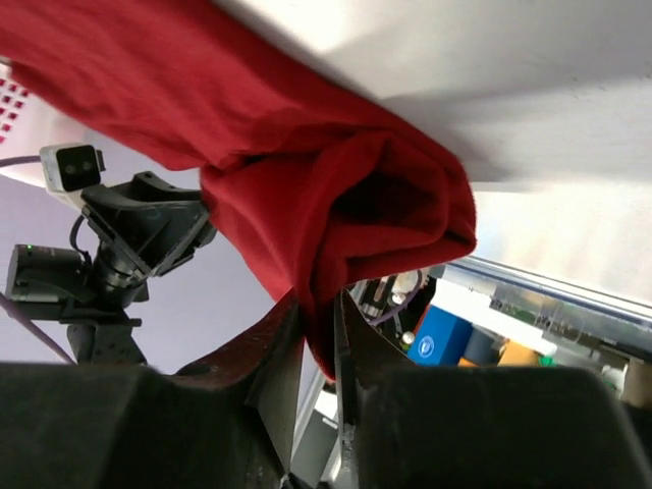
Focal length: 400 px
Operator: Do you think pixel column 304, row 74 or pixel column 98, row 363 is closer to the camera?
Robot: Pixel column 304, row 74
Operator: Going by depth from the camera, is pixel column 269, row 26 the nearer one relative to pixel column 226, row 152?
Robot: Yep
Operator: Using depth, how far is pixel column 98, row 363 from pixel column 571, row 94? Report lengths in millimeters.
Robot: 476 mm
